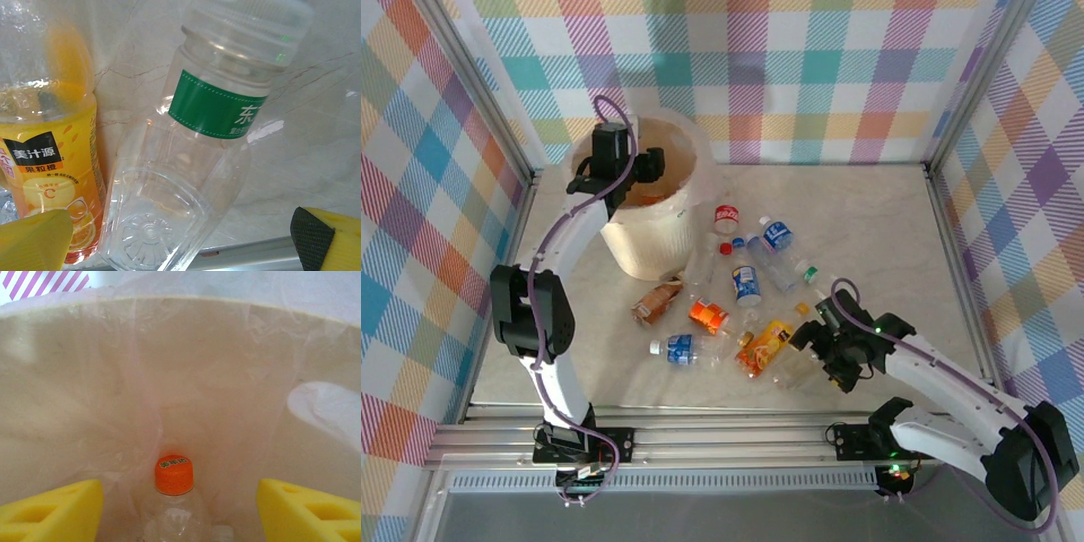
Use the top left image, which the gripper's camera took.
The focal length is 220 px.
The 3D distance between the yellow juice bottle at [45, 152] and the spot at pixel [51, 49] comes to 0.075 m.
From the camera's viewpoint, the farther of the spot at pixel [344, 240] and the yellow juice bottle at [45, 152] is the yellow juice bottle at [45, 152].
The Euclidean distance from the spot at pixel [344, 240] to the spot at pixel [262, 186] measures 0.074 m.
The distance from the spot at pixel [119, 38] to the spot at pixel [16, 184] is 0.103 m.
